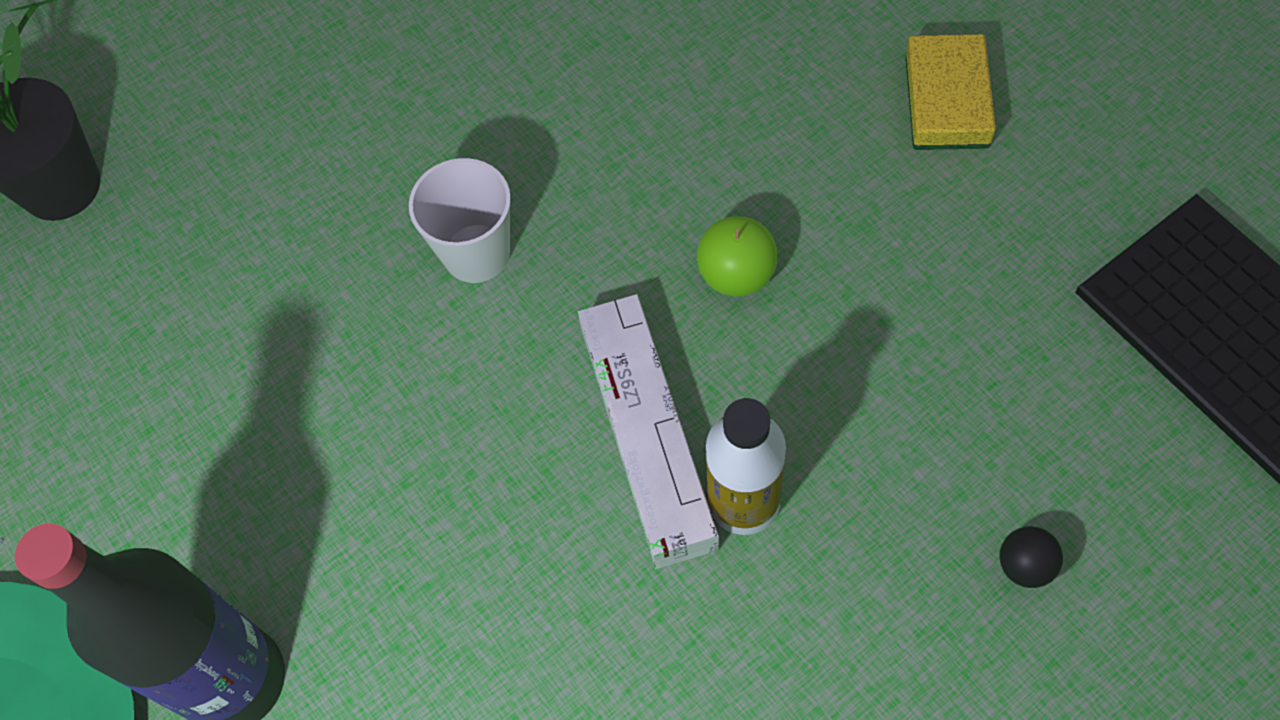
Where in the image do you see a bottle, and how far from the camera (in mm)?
(745, 468), 904 mm

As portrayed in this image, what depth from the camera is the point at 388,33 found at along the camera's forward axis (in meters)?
1.223

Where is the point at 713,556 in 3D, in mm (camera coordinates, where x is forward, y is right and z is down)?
(1005, 53, 142)

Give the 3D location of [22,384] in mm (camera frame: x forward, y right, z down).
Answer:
(1096, -486, 19)

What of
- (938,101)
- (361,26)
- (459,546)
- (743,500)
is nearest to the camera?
(743,500)

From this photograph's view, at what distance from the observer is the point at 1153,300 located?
1056 millimetres

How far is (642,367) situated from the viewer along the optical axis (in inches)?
40.63

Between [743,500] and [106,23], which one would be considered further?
[106,23]

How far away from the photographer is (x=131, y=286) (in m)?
1.128

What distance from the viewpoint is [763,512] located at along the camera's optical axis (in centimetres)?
97.4

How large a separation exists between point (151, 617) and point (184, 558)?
0.804ft

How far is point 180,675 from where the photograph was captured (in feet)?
2.743

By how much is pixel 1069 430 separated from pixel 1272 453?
0.140 metres

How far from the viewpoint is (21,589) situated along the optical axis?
999 mm

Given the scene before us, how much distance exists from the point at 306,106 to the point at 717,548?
1.733 ft

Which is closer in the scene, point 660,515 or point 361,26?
point 660,515

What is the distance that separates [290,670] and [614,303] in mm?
355

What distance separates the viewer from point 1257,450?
1001 mm
